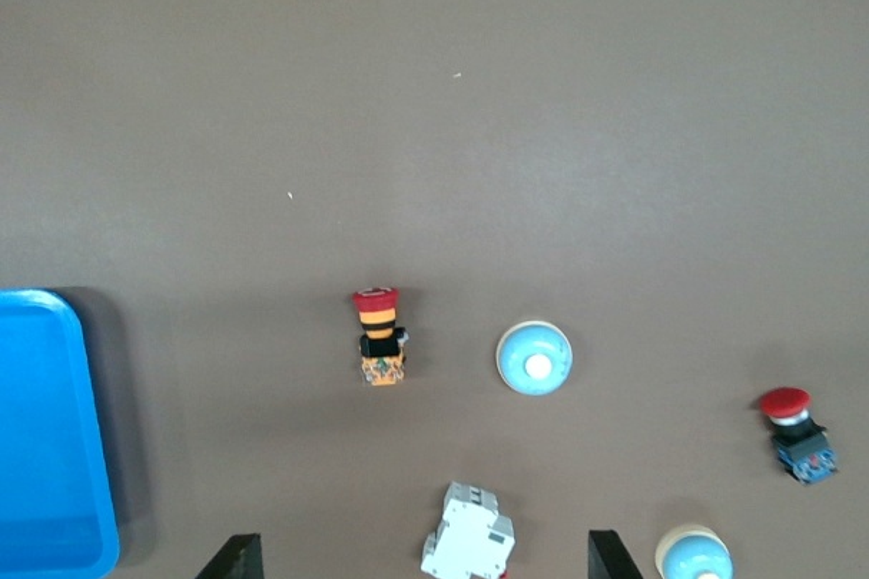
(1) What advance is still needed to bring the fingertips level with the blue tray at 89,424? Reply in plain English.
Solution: The blue tray at 89,424 lies ahead of the gripper tips, along the gripper axis, by 299mm.
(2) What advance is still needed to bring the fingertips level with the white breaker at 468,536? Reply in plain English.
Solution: The white breaker at 468,536 lies ahead of the gripper tips, along the gripper axis, by 297mm.
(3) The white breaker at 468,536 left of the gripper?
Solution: no
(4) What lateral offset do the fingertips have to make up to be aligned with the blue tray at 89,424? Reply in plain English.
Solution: The lateral move that lines the hand up with the blue tray at 89,424 is 300mm to the left.
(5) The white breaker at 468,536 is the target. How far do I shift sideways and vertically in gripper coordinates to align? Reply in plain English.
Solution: To line the gripper up with the white breaker at 468,536 in its own frame, it should move 20mm to the right and 144mm down.
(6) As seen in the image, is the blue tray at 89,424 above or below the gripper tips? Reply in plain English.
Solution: The blue tray at 89,424 appears above the gripper tips in the image.
